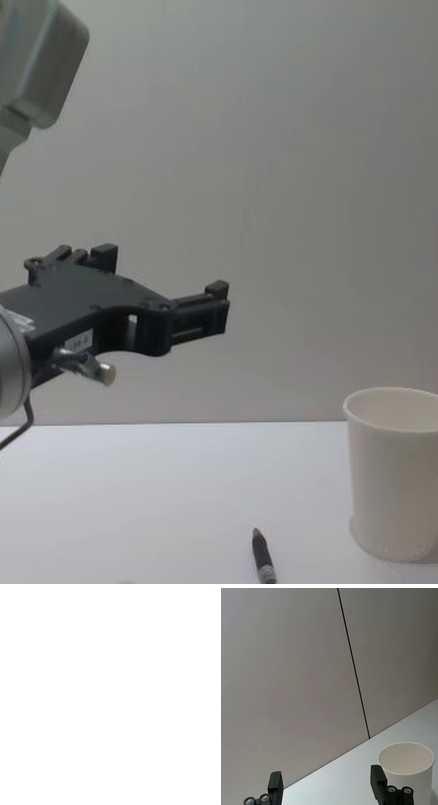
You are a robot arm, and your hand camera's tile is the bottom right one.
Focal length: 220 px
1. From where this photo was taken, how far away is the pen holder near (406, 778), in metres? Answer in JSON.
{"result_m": 0.325}
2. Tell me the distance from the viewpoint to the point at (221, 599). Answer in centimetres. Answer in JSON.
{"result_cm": 39.0}
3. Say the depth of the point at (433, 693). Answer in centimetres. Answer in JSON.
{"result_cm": 75.9}
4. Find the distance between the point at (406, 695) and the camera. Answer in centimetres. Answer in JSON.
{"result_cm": 69.1}
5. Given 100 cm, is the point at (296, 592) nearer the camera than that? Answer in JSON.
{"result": true}
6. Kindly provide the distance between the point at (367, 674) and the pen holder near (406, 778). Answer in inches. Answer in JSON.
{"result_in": 12.8}
